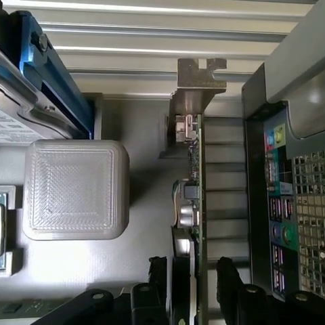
- The gpu seen at (194, 197) and the surface at (104, 53): which is further from the camera?
- the surface at (104, 53)
- What's the distance to the surface at (193, 28) from the camera position?
- 9.4 inches
- Is the grey square block seen at (77, 190) nearer the camera than the surface at (20, 235) is?
- yes
- What's the spatial distance between the grey square block seen at (77, 190) and the gpu seen at (194, 197)?
- 3.0 inches
- I need to know: is the surface at (277, 16) over 4 inches from the camera?
- yes
- How much distance separates the camera from the surface at (152, 306)?
- 3.3 inches
